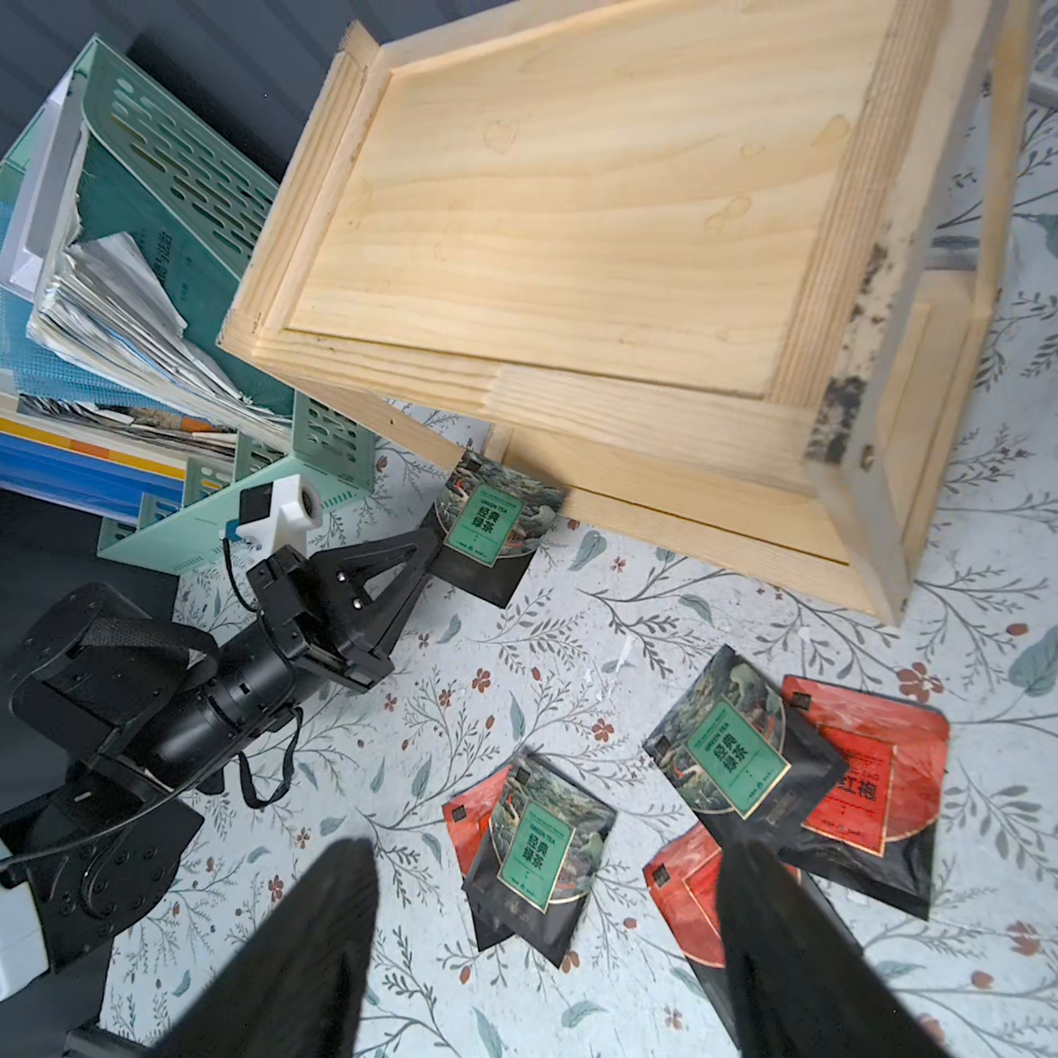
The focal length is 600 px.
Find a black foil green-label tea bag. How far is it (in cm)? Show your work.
Location: (538, 858)
Edge pixels: (485, 835), (593, 878)
Size in the image = √((593 − 485)² + (878 − 835)²) = 116 px
Physical size ≈ 7.9 cm
Depth = focal length × physical size / size in the image = 600 × 7.9 / 116 = 40.9 cm
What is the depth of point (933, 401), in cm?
31.7
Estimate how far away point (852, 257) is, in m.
0.15
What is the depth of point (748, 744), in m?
0.34
